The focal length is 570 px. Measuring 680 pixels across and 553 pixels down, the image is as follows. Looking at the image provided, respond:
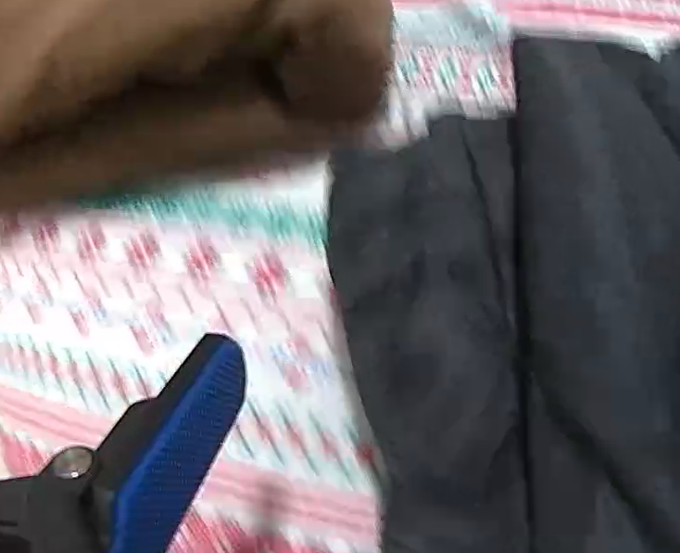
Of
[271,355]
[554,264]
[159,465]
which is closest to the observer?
[159,465]

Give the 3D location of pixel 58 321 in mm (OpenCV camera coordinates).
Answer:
(-117, 22, 215)

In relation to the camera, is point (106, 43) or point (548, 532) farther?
point (106, 43)

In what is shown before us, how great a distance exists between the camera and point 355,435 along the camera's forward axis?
177mm

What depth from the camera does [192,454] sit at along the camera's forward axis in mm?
98

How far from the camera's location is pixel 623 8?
0.875ft

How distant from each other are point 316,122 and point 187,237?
7.4cm

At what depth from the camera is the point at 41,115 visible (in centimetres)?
21.9

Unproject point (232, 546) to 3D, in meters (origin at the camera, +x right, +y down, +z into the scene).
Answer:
(-0.037, 0.084, 0.163)

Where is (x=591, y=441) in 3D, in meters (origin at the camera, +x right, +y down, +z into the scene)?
(0.051, 0.037, 0.111)

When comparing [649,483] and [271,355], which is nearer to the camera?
[649,483]

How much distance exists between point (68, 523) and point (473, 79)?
0.241 metres

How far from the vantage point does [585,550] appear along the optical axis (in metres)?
0.104

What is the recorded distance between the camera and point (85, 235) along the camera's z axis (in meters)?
0.233

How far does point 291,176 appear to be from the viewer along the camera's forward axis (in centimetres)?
23.2

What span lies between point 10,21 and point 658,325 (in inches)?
10.77

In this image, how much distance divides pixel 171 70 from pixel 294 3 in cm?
5.9

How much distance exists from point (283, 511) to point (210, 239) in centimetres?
10.6

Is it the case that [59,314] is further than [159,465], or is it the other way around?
[59,314]

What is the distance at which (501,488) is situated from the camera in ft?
0.388

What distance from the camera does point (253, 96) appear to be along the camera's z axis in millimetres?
236

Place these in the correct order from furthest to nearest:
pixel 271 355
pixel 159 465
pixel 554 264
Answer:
pixel 271 355, pixel 554 264, pixel 159 465
